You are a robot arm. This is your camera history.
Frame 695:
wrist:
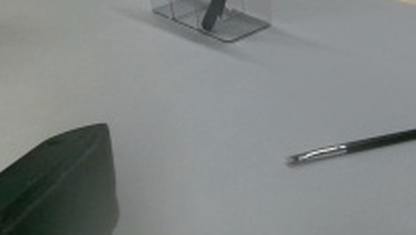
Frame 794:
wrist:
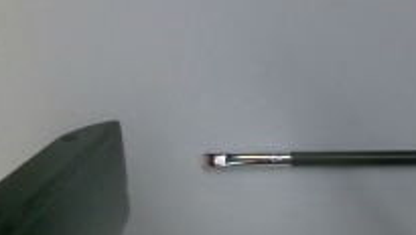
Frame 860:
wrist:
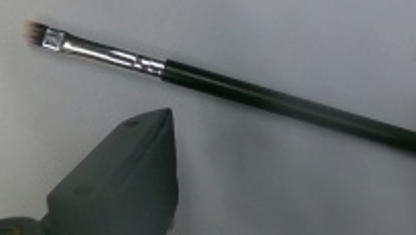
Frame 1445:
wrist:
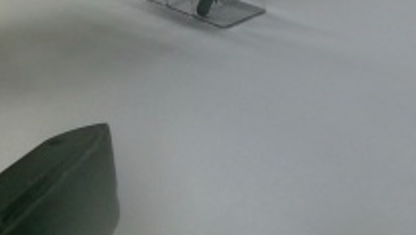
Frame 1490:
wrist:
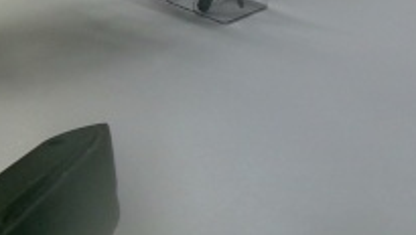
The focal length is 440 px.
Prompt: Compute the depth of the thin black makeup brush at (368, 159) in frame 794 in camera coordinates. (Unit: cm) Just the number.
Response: 16.8

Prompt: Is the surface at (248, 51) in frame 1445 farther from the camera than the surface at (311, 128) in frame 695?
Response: Yes.

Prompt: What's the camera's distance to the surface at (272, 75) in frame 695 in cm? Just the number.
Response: 34.4

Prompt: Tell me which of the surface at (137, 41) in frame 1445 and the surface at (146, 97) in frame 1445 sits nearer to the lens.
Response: surface at (146, 97) in frame 1445

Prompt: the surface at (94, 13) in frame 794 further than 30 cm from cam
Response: No.

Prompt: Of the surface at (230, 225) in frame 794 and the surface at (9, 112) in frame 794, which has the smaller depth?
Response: surface at (230, 225) in frame 794

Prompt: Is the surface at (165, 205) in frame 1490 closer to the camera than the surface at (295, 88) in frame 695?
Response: Yes.

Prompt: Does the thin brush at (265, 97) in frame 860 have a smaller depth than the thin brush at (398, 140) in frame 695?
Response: Yes.

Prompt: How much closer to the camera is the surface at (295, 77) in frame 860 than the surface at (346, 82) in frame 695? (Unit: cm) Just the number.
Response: 20.8

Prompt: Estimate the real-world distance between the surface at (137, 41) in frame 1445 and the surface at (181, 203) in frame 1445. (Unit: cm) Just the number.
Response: 20.2

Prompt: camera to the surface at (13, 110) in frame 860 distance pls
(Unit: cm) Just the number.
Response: 12.5

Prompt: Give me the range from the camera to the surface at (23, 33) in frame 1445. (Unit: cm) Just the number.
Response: 43.0

